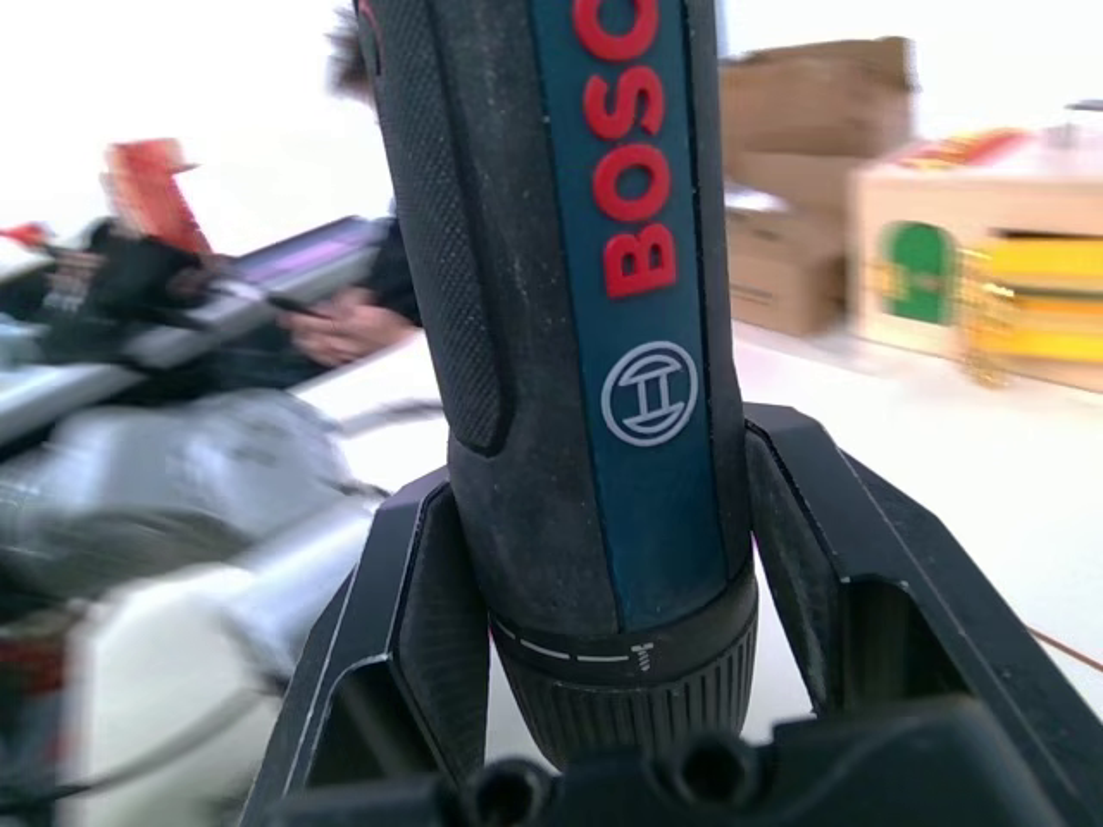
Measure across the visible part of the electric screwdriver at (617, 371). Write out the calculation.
Actual span: about 3.2 cm
Edges: (440, 384), (734, 363)
Span in pixels = sqrt((734 - 440)^2 + (384 - 363)^2) = 295 px
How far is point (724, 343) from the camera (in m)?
0.072
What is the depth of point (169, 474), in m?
0.231
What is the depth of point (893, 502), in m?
0.067
